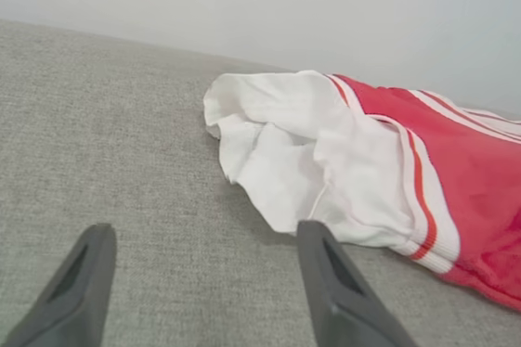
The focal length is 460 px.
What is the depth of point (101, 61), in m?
0.278
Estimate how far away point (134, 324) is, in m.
0.142
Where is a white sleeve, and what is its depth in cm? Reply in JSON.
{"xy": [308, 152], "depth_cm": 19.1}
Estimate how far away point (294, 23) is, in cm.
50.9
